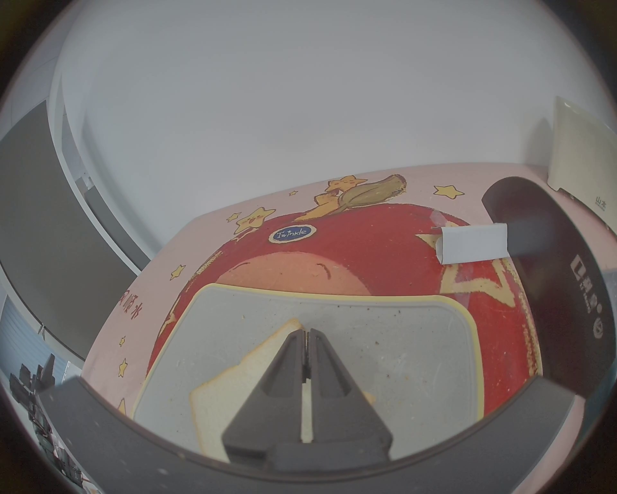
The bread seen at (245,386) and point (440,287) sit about 14.5 centimetres from each other.
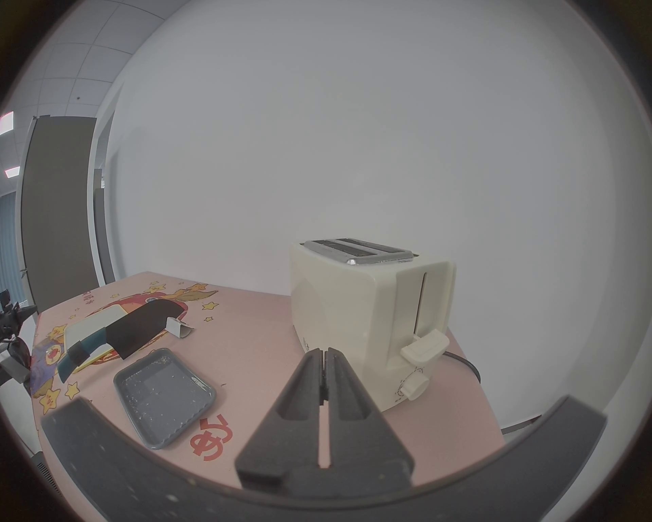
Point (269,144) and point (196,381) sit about 48.2 centimetres from each other.
